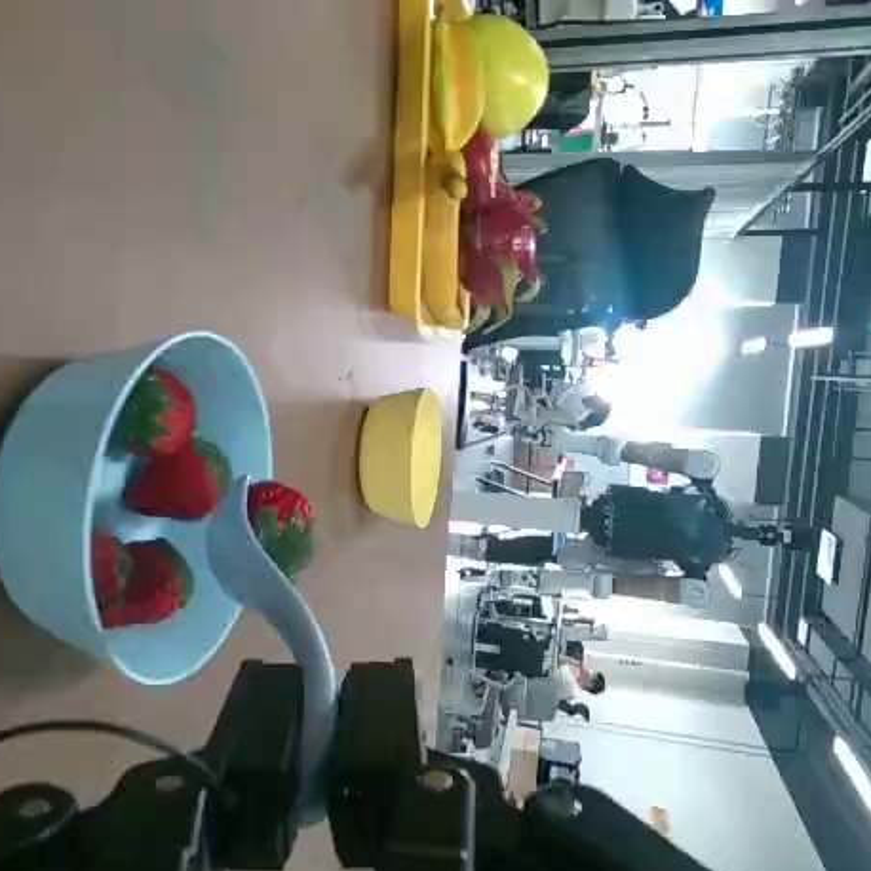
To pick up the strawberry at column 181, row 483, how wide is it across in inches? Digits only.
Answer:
1.0
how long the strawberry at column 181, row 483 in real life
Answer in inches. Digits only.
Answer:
1.5
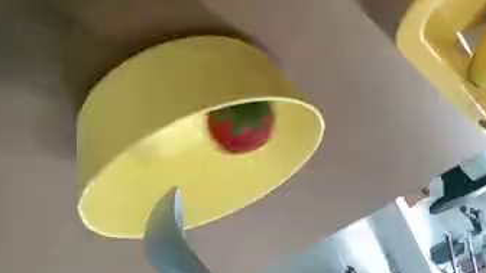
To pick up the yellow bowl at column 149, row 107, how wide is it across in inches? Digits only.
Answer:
3.8
